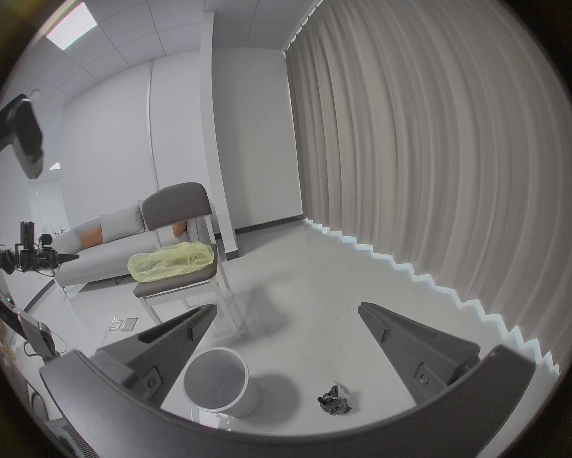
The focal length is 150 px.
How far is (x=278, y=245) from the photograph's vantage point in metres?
1.732

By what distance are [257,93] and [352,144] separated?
5.325ft

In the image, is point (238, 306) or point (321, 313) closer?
point (321, 313)

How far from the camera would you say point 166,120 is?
1.449 metres

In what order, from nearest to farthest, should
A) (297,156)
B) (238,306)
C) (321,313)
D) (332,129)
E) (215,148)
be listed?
(321,313)
(238,306)
(215,148)
(332,129)
(297,156)

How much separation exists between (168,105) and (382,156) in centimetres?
257.7

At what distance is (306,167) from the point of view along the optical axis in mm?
2076

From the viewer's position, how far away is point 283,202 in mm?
2341

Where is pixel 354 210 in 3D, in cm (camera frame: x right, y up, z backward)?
(68.7, 18.7, -147.1)

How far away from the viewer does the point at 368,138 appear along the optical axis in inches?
41.85

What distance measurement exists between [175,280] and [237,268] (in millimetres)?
873

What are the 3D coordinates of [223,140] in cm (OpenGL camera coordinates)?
(-83.3, 119.5, -181.6)

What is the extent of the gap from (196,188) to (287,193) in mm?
1685

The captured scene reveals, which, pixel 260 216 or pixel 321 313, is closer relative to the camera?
pixel 321 313

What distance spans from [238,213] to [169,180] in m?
1.059

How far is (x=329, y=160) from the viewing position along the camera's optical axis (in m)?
1.557

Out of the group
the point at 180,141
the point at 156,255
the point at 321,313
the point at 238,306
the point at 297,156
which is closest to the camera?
the point at 156,255

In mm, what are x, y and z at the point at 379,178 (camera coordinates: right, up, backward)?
(713, 391, -1038)

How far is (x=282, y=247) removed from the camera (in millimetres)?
1672

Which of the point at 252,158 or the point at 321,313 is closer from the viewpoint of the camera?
the point at 321,313

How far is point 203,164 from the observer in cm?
177.7

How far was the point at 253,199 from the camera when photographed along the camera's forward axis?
7.108ft

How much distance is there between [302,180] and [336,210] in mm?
817
